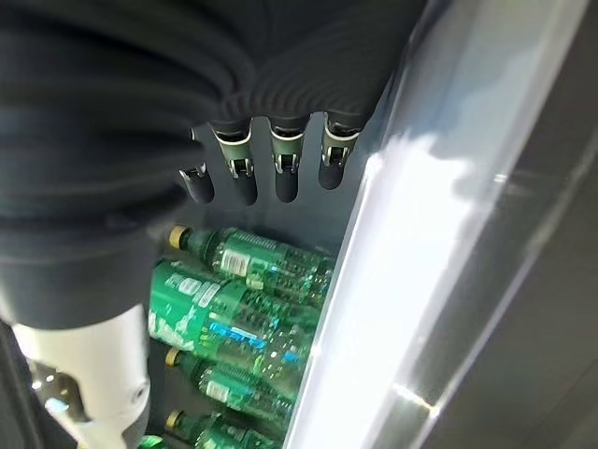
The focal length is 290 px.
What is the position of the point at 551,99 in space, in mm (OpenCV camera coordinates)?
(130, -68, 143)

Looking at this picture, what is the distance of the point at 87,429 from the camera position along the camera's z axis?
2.44 inches

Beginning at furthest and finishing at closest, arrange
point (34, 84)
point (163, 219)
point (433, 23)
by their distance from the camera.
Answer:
point (433, 23)
point (163, 219)
point (34, 84)

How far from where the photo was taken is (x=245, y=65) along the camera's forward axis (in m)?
0.06

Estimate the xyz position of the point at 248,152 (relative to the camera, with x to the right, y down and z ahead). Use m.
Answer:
(-0.018, -0.043, 0.148)

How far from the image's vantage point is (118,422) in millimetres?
64

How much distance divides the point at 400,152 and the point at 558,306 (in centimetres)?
13.5

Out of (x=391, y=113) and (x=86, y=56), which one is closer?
(x=86, y=56)

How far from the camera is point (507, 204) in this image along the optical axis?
0.533 feet

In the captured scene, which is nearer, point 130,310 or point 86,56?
point 86,56

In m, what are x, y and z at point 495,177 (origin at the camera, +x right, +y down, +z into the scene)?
(0.112, -0.032, 0.157)

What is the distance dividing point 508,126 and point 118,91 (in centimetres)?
17.3

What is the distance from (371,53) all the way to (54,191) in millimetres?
69

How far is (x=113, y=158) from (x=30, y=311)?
0.104 feet

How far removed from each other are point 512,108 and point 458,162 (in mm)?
33

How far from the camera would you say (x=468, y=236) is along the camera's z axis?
0.16 m

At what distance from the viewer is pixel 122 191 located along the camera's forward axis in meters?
0.05

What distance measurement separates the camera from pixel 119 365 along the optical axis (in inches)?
2.44

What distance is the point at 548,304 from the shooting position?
17.8cm

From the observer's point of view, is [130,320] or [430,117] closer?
[130,320]

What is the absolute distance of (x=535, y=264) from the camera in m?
0.17

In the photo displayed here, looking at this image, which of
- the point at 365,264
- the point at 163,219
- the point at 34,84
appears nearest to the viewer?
the point at 34,84
